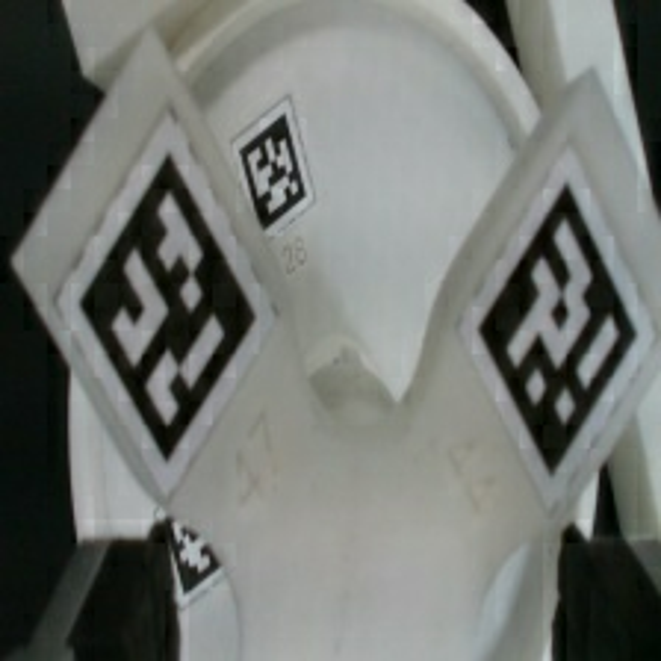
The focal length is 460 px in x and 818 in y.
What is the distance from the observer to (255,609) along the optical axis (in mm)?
78

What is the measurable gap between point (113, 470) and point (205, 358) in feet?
0.439

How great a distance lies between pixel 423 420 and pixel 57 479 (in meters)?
0.175

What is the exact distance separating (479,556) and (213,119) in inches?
5.61

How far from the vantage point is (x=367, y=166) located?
7.31 inches

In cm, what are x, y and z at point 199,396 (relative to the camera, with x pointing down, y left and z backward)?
(0.7, 2.2, -7.5)

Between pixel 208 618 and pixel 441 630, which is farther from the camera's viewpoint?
pixel 208 618

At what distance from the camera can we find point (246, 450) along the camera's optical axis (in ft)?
0.251

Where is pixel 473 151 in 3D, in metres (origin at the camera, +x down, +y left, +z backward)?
(-0.039, -0.055, -0.186)

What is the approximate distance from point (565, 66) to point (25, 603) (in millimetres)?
242

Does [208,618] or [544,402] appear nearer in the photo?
[544,402]

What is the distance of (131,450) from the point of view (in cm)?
7.5

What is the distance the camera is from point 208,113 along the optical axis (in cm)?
18.2

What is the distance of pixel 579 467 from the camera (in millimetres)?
80

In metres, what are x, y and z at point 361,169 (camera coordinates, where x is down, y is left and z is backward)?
(-0.035, -0.010, -0.186)

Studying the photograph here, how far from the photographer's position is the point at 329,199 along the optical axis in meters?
0.186

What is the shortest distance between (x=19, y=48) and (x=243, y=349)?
0.555 feet

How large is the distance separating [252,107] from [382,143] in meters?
0.052

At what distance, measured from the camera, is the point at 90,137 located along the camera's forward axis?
2.85 inches

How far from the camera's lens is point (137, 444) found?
75 millimetres

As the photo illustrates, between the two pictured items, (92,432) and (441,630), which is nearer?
(441,630)
